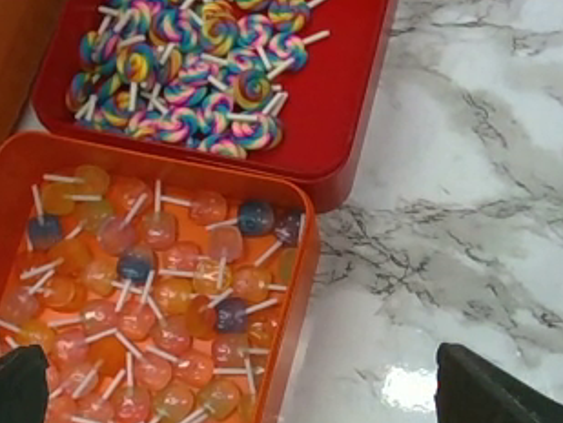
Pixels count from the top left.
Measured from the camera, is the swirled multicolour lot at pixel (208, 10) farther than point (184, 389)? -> Yes.
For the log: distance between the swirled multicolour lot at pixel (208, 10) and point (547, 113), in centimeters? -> 21.7 cm.
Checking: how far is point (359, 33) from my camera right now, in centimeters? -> 45.6 cm.
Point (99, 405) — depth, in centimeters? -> 39.8 cm.
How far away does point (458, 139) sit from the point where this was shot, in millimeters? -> 431 mm.
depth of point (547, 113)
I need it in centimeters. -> 42.9 cm.
